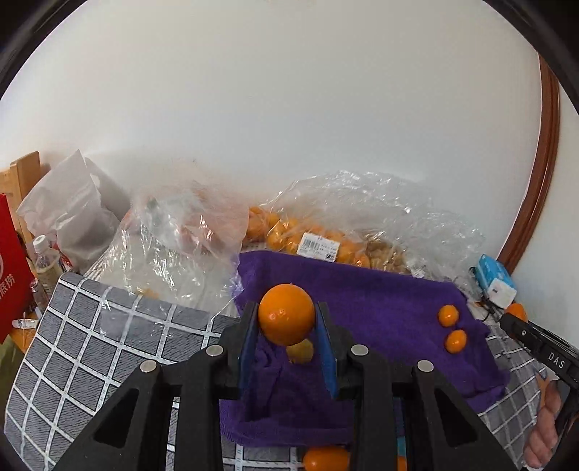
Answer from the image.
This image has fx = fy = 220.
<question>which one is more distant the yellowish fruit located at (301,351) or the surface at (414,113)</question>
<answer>the surface at (414,113)</answer>
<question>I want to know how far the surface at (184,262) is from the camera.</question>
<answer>around 235 millimeters</answer>
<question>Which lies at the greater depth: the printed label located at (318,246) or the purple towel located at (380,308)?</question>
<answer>the printed label</answer>
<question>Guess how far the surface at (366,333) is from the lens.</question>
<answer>around 234 millimeters</answer>
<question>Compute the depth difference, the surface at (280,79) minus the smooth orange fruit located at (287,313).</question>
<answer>around 188 millimeters</answer>
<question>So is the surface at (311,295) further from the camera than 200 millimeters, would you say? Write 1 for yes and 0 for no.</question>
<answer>1</answer>
